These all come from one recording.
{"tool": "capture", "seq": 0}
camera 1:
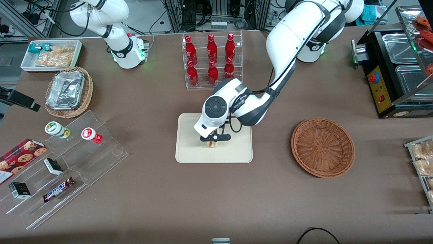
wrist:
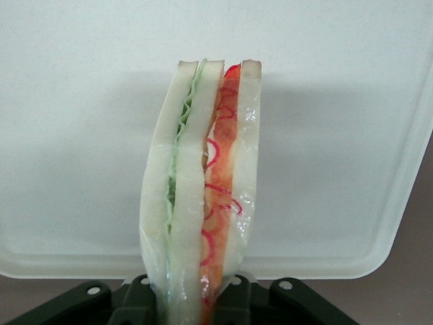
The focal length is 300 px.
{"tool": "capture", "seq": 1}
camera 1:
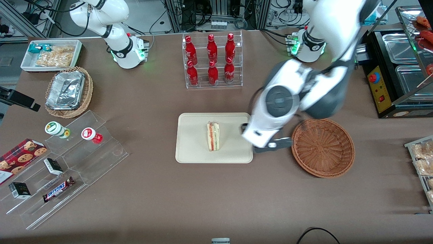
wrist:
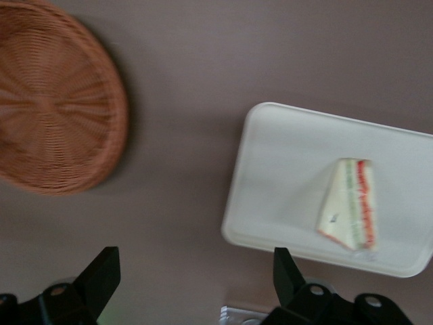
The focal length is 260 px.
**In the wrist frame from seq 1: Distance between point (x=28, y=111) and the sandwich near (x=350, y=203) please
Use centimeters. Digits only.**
54.6

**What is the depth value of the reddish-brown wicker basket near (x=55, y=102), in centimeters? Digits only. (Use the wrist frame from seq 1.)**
42.7

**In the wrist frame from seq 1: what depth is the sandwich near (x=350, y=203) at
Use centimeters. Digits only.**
40.8

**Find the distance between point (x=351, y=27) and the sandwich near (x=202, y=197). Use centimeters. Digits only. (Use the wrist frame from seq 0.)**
18.0

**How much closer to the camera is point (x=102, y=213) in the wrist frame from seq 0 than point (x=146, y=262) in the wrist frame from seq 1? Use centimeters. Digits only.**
27.6

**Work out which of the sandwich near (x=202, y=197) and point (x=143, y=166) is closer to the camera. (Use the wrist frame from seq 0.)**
sandwich near (x=202, y=197)

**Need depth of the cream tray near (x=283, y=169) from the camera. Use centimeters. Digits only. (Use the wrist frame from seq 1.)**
44.3

